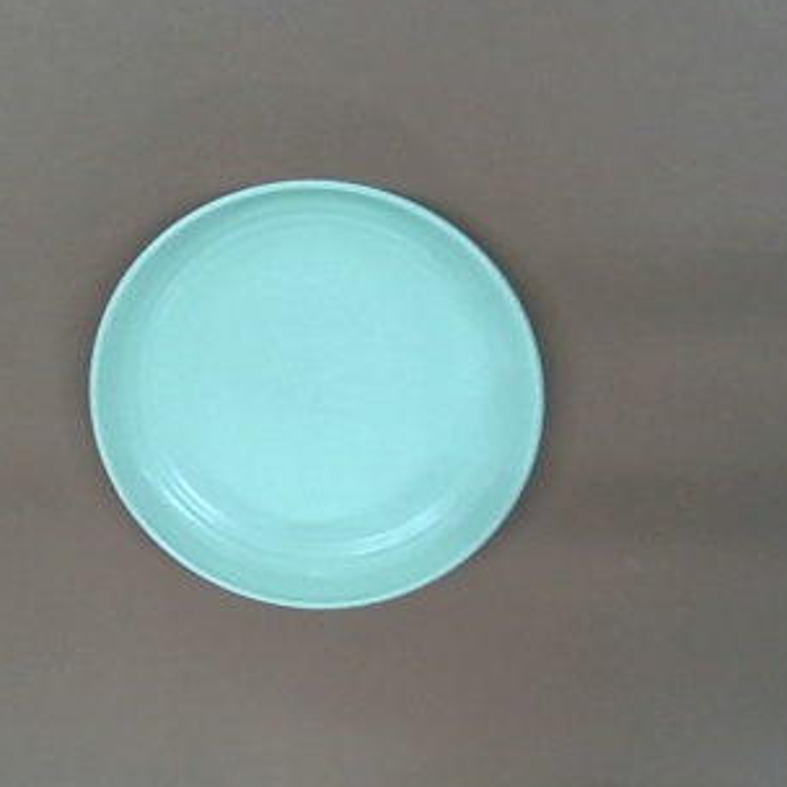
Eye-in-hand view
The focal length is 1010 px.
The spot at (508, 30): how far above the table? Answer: About 0.0 cm
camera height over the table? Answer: About 43.8 cm
